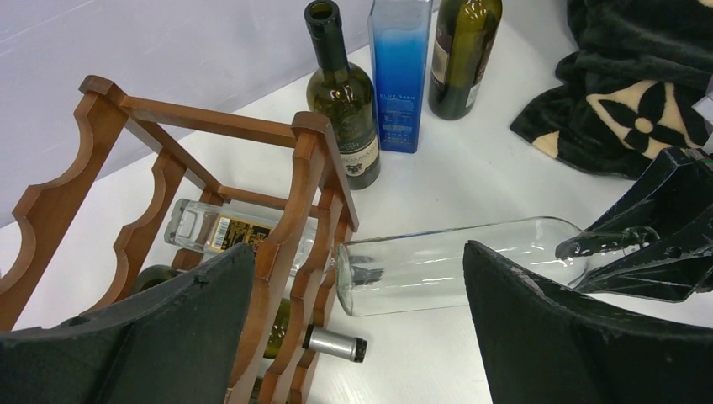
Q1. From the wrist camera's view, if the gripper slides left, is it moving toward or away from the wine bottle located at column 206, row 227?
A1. toward

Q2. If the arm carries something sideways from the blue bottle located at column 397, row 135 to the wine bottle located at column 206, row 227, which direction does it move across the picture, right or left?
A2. left

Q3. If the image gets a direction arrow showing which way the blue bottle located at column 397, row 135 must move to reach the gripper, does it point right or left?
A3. left

